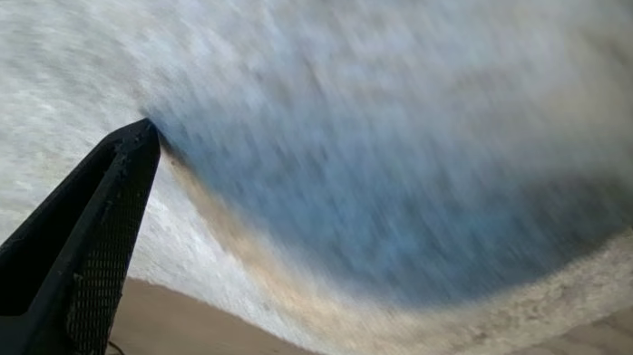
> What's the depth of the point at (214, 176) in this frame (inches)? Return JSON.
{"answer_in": 7.7}
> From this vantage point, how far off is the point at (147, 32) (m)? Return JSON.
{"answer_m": 0.141}
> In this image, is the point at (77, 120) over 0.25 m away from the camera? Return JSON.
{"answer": false}
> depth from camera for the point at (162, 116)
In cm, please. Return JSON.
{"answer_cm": 17.3}
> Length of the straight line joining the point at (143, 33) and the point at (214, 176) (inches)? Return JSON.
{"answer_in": 2.5}
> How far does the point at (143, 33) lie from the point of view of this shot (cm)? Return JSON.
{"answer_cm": 14.2}
